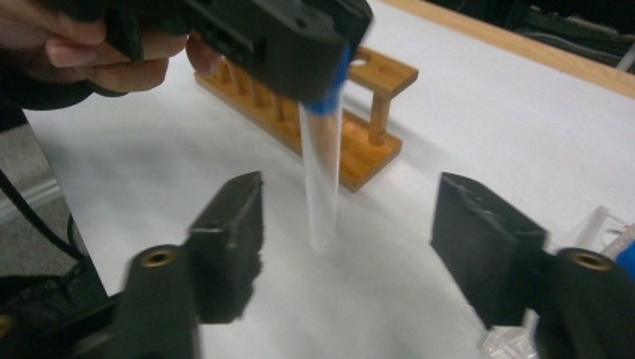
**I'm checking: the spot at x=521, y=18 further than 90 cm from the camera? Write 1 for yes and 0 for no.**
1

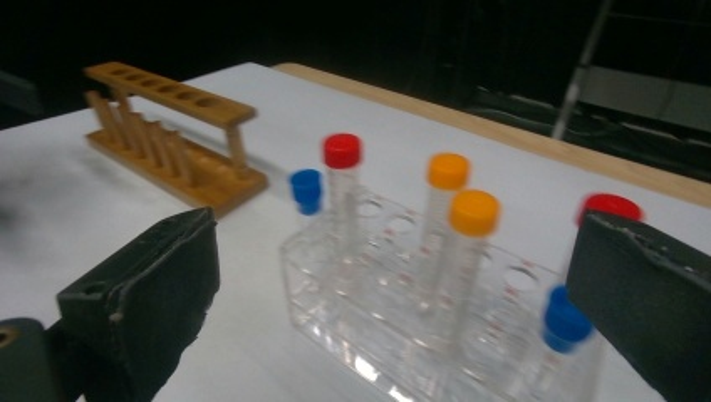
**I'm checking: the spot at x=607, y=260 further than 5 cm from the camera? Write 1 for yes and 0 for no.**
1

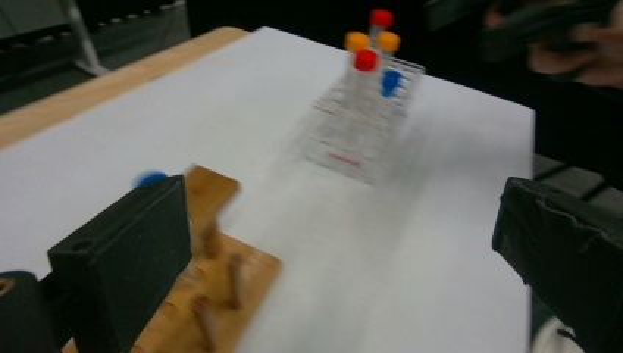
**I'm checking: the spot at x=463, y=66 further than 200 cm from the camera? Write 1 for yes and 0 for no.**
0

